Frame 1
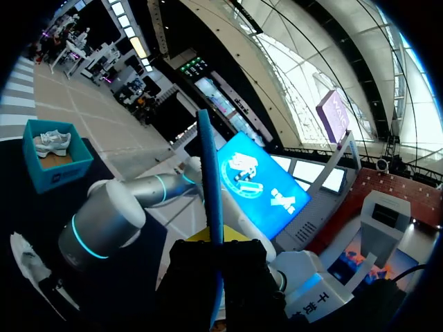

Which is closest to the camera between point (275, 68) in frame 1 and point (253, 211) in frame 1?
The closer one is point (253, 211) in frame 1.
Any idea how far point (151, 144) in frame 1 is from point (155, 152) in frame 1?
The distance is about 0.5 m.
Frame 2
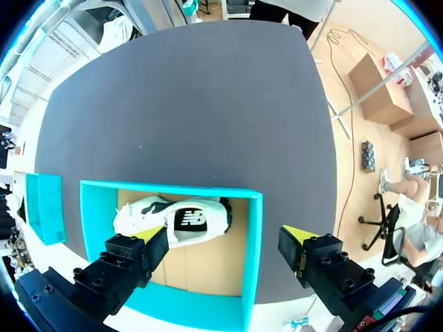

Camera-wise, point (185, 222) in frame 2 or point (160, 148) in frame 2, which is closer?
It's point (185, 222) in frame 2.
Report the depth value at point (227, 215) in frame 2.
Roughly 0.3 m.
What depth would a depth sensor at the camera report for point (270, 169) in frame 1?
I'd estimate 1.4 m.
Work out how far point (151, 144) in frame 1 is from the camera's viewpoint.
Depth: 5.3 m.
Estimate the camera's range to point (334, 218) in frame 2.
Estimated at 0.3 m.
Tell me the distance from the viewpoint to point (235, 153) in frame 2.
0.4 m from the camera.
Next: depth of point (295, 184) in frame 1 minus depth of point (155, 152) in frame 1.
Looks like -3.9 m.
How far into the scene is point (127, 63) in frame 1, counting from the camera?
Point (127, 63) in frame 1 sits about 4.5 m away.
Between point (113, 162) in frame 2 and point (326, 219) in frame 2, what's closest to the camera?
Point (326, 219) in frame 2, it seems.
